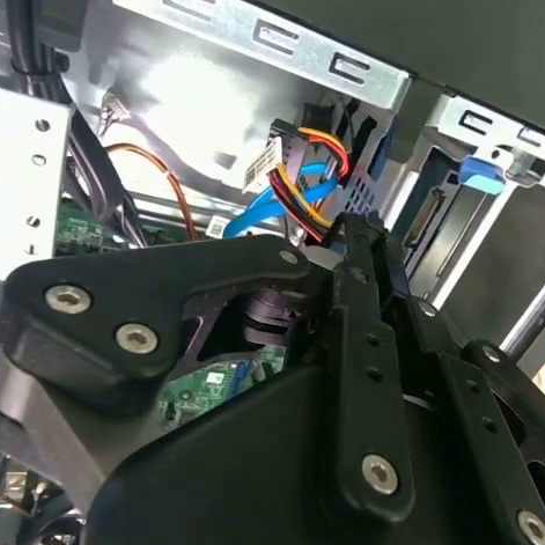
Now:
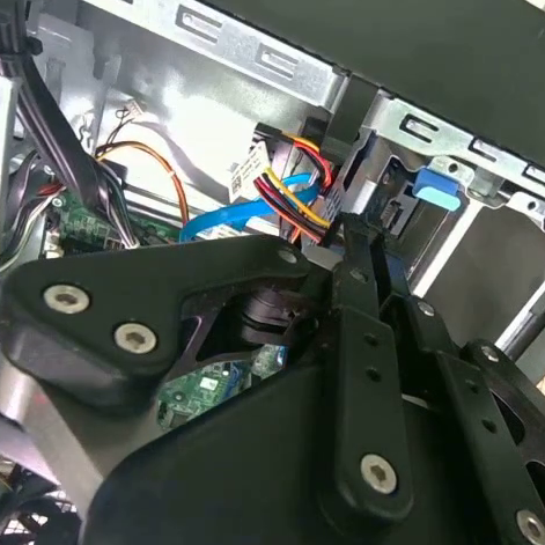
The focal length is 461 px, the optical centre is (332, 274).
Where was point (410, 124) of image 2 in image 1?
[468, 119]
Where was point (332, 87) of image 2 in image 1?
[399, 89]
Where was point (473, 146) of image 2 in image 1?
[521, 134]
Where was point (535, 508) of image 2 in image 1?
on the gripper
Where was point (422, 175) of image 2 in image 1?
[467, 163]
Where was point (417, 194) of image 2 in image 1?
[463, 182]
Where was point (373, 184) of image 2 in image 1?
[415, 174]
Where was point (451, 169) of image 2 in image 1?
[494, 156]
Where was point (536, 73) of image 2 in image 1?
out of view
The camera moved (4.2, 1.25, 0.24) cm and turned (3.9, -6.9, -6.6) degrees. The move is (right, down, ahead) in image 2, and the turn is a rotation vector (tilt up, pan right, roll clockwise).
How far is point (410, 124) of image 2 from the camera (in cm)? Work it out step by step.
Same point in image 1: (468, 119)
Lens distortion: small
Without the rotation = (468, 119) rotated by (-3.9, 6.9, 6.6) degrees = (543, 167)
Shift in x = 543 - 410 = 133 px
Pixels from centre = 543 - 332 = 211 px
Depth = (focal length * move right - pixels from centre * move ahead) / shift = (461 * 4.2 - 211 * 0.24) / 133 = (1936.2 - 50.64) / 133 = 1885.56 / 133 = 14.2 cm
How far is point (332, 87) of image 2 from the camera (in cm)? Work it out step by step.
Same point in image 1: (399, 89)
Lens distortion: small
Without the rotation = (399, 89) rotated by (-3.9, 6.9, 6.6) degrees = (474, 132)
Shift in x = 474 - 332 = 142 px
Pixels from centre = 474 - 332 = 142 px
Depth = (focal length * move right - pixels from centre * move ahead) / shift = (461 * 4.2 - 142 * 0.24) / 142 = (1936.2 - 34.08) / 142 = 1902.12 / 142 = 13.4 cm
